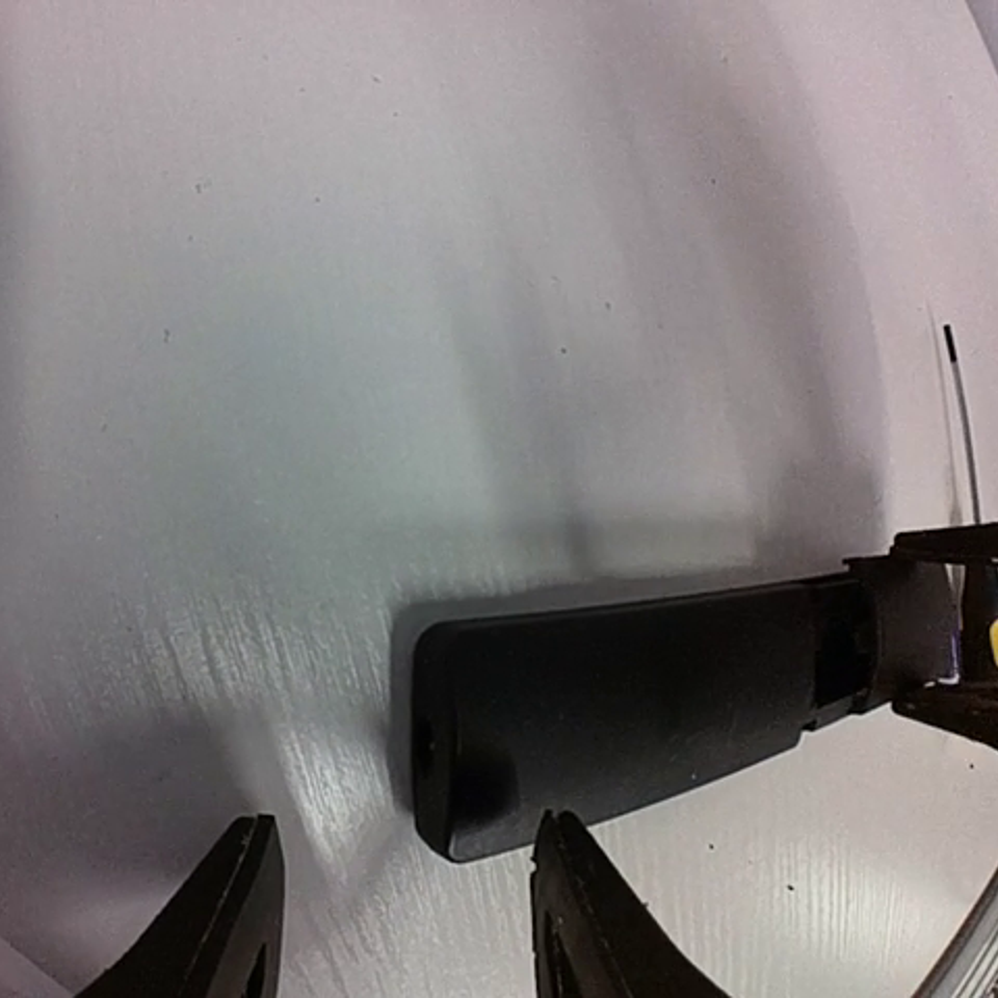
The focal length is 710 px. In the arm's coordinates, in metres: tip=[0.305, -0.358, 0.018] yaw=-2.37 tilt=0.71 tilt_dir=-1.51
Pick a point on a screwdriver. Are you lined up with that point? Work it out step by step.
Screwdriver: at (986, 624)
Going straight down, the gripper lands at: (367, 825)
Error right in the picture ≈ 0.233 m
Error up in the picture ≈ 0.010 m
Picture right, in the arm's axes = (cos(yaw), sin(yaw)) = (cos(-2.37), sin(-2.37)) = (-0.717, -0.697)
Picture up, in the arm's axes = (-sin(yaw), cos(yaw)) = (0.697, -0.717)
Move = error right * picture right + error up * picture up = 0.233 * (-0.717, -0.697) + 0.010 * (0.697, -0.717) = (-0.160, -0.170) m
Target = tip + move = (0.305, -0.358) + (-0.160, -0.170) = (0.145, -0.528) m
Distance to move = sqrt((-0.160)^2 + (-0.170)^2) = 0.233 m
Lined up (within 0.02 m)? 0.233 >= 0.02, so no
